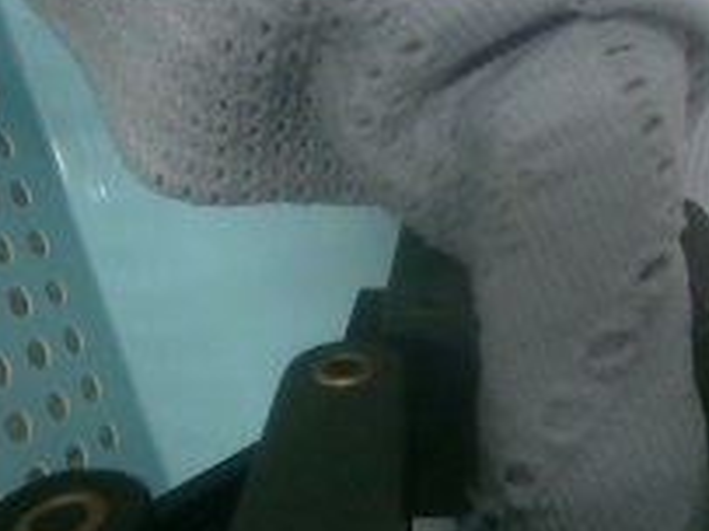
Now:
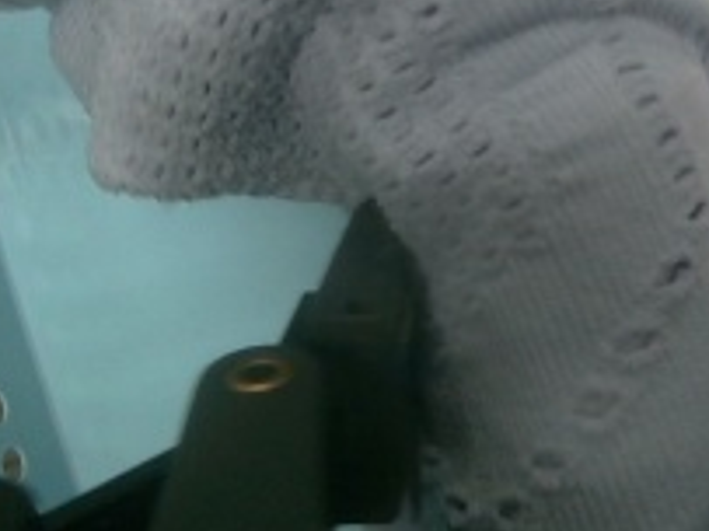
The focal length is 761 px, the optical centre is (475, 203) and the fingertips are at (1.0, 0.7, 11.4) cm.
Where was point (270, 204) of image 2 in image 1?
[316, 210]
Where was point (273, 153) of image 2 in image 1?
[306, 168]
